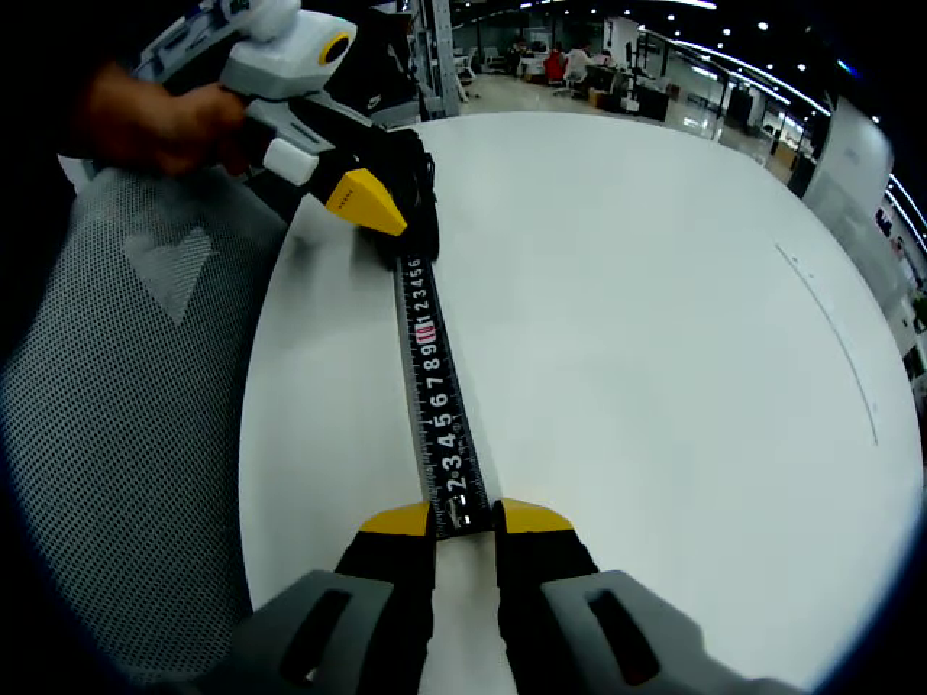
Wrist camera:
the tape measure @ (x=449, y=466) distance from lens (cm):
12.2
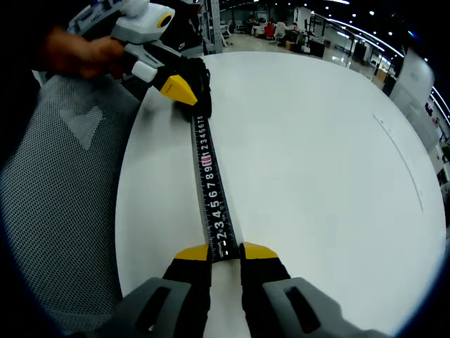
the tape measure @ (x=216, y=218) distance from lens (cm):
12.7
